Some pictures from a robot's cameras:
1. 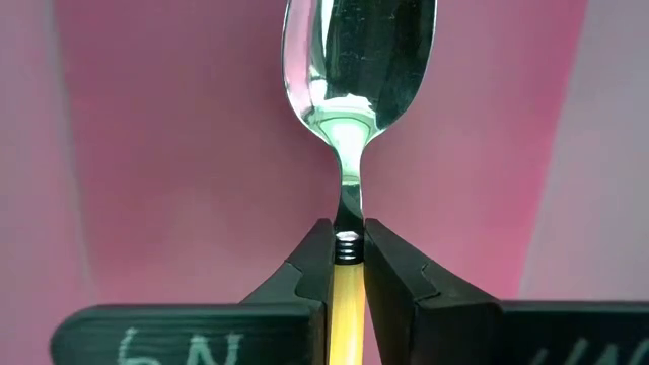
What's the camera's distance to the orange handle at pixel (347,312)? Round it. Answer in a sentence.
I'd estimate 0.10 meters.

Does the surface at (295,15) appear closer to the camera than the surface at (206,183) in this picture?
yes

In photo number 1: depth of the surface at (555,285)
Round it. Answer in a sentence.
It's about 0.15 meters away.

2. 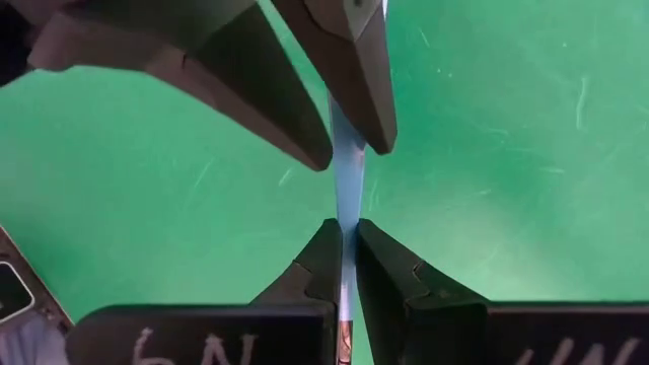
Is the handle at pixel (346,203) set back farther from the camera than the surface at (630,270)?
no

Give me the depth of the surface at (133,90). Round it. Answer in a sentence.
It's 0.20 meters away.

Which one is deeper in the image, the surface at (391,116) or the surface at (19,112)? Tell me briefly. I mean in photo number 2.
The surface at (19,112), I'd say.

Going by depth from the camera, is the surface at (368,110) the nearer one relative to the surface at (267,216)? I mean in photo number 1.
yes

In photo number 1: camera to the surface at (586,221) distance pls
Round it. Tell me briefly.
0.14 meters.

